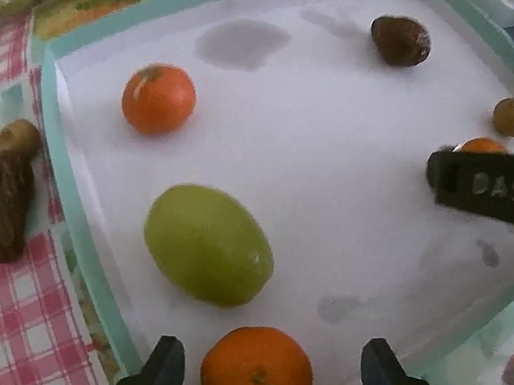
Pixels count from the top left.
To help someone find the green fruit @ (208, 245), should I tell them to look left of the dark wrinkly fruit @ (403, 41) in the image?
(1) yes (2) no
Answer:
(1)
Putting the green fruit @ (208, 245) into the spot the dark wrinkly fruit @ (403, 41) currently occupies means moving it which way in the image, right or left?
(1) right (2) left
Answer:
(1)
Towing the green fruit @ (208, 245) and the dark wrinkly fruit @ (403, 41) away from the lens together, is the green fruit @ (208, 245) the trailing one?
(1) no (2) yes
Answer:
(2)
